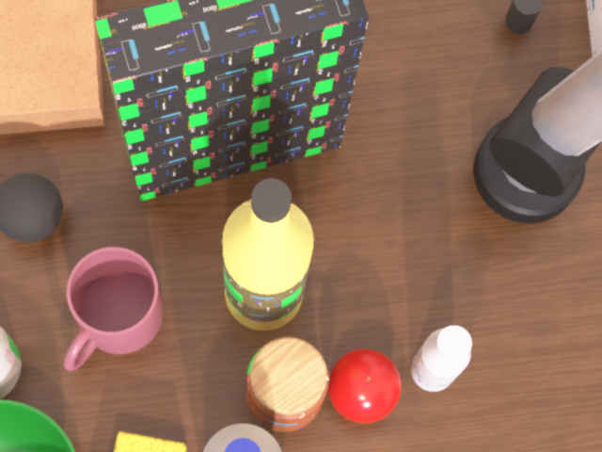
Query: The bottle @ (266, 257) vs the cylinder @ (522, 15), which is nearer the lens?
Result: The bottle
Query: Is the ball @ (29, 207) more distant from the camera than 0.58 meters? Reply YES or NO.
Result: YES
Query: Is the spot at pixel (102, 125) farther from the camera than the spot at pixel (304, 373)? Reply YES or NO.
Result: YES
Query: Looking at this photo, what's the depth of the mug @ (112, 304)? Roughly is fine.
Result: Roughly 1.2 meters
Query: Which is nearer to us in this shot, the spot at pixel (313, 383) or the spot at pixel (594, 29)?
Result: The spot at pixel (313, 383)
